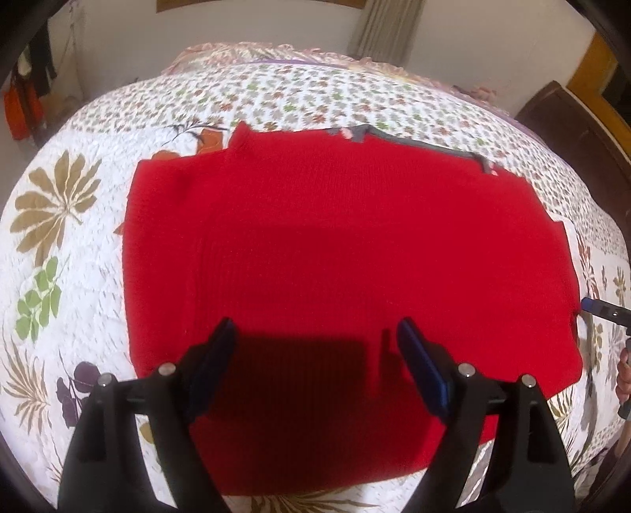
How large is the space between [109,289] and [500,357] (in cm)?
30.0

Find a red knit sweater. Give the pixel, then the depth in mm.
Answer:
(335, 245), 164 mm

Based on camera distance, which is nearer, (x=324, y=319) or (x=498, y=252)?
(x=324, y=319)

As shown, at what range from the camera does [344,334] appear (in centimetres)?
13.7

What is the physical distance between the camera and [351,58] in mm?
869

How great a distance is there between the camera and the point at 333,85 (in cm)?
24.0

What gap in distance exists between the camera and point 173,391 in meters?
0.061

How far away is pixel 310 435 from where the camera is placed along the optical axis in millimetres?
106

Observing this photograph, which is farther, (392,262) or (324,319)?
(392,262)

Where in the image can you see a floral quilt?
(79, 252)

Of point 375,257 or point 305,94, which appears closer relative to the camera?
point 375,257

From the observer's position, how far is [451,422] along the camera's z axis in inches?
2.01

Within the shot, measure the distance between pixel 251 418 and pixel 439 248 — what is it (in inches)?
7.08

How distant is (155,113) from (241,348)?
0.916 ft

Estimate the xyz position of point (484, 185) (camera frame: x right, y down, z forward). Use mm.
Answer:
(188, -83, 216)

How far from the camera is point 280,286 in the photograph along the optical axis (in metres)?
0.144

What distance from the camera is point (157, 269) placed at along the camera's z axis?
12.5 centimetres

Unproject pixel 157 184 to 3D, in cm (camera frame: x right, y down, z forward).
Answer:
(-11.4, -5.3, 14.0)

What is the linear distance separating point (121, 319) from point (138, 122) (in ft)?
0.766
